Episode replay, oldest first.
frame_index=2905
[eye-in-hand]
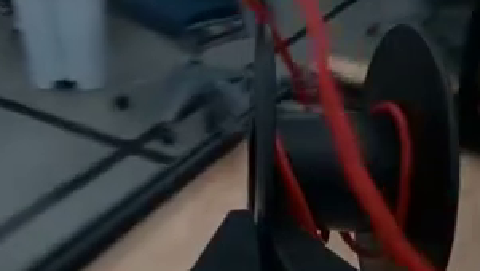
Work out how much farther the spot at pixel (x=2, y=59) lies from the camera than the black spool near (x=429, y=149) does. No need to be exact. 271 cm
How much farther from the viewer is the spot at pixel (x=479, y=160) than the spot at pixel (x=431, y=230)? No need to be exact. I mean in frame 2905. 41 cm
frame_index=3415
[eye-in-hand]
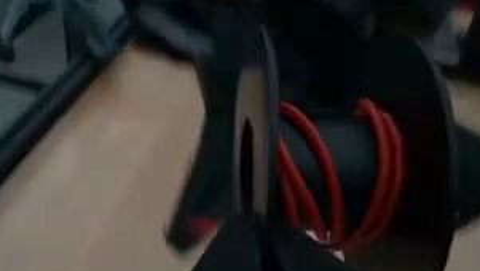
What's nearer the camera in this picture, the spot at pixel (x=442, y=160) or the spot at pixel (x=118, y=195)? the spot at pixel (x=442, y=160)
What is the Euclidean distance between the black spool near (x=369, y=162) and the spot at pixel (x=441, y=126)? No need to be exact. 2 cm
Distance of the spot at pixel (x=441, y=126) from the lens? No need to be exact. 12 cm
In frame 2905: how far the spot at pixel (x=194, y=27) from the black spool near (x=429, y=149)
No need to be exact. 188 cm
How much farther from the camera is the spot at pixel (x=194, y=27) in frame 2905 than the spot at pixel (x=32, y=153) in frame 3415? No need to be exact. 156 cm
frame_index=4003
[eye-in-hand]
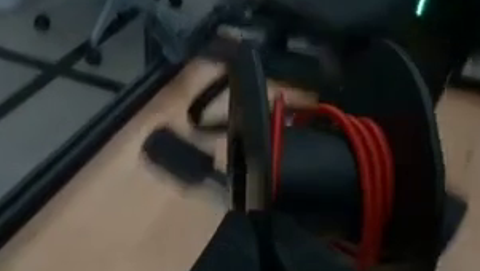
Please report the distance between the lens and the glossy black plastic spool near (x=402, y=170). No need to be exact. 12 cm
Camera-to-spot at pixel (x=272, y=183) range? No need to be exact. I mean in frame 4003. 10 cm
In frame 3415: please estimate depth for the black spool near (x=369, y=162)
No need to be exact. 13 cm
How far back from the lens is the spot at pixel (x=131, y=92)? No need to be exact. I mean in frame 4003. 50 cm
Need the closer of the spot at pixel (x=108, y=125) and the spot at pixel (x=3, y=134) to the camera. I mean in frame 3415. the spot at pixel (x=3, y=134)
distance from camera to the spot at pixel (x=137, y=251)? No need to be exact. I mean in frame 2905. 40 cm
